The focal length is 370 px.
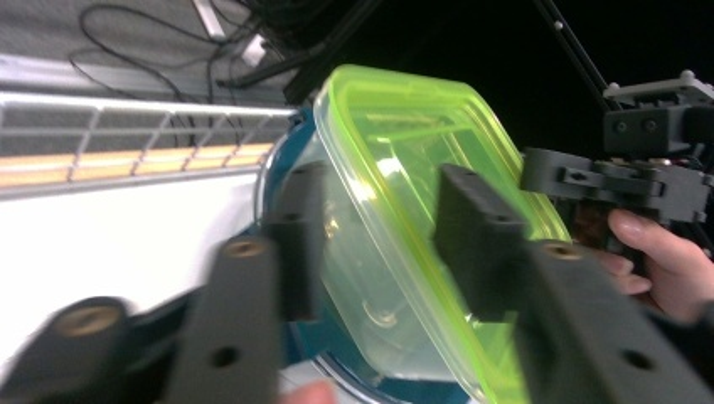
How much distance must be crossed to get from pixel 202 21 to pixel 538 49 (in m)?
1.54

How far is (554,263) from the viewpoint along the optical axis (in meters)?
0.07

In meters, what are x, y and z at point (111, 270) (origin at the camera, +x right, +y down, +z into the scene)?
(-0.213, 0.059, 0.315)

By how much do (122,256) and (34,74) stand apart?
1.19 m

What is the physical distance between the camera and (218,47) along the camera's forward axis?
1.77 m

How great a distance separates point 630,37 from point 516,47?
1.027 feet

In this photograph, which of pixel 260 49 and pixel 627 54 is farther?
pixel 260 49

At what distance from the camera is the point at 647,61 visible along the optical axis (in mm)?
1037

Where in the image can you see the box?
(404, 143)

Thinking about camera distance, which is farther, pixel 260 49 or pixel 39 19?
pixel 260 49

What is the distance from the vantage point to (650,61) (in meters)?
1.03

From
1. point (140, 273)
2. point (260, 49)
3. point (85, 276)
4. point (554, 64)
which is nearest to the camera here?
point (85, 276)

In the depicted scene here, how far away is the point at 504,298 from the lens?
0.295 feet

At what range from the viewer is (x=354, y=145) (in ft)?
0.38

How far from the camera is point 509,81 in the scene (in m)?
1.26

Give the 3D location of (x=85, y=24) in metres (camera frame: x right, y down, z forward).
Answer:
(-1.006, -0.658, 1.340)

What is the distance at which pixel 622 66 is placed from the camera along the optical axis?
3.515ft

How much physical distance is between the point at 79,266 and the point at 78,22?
1478mm
